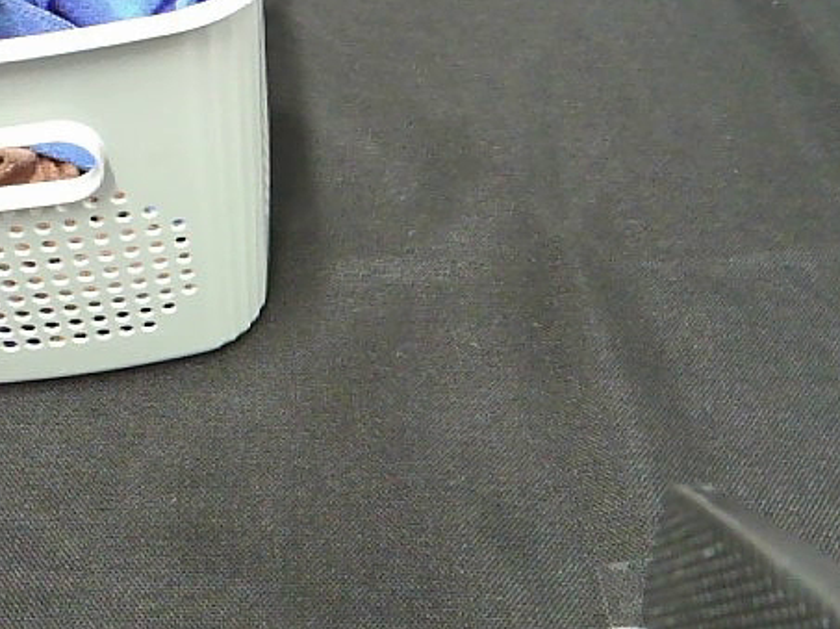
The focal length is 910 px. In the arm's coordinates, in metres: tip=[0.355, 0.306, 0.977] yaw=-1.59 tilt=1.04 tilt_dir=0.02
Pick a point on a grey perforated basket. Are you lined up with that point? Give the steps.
Grey perforated basket: pixel (21, 275)
Spot straight below the gripper: below the picture
Gap right in the picture ~ -0.116 m
Gap up in the picture ~ 0.193 m
Picture right, in the arm's axes = (cos(yaw), sin(yaw)) = (cos(-1.59), sin(-1.59)) = (-0.019, -1.000)
Picture up, in the arm's axes = (-sin(yaw), cos(yaw)) = (1.000, -0.019)
Move = gap right * picture right + gap up * picture up = -0.116 * (-0.019, -1.000) + 0.193 * (1.000, -0.019) = (0.195, 0.112) m
Goal = tip + move = (0.355, 0.306) + (0.195, 0.112) = (0.550, 0.418) m
Distance to move = sqrt(0.195**2 + 0.112**2) = 0.225 m
Lined up (within 0.02 m)? 0.225 >= 0.02, so no
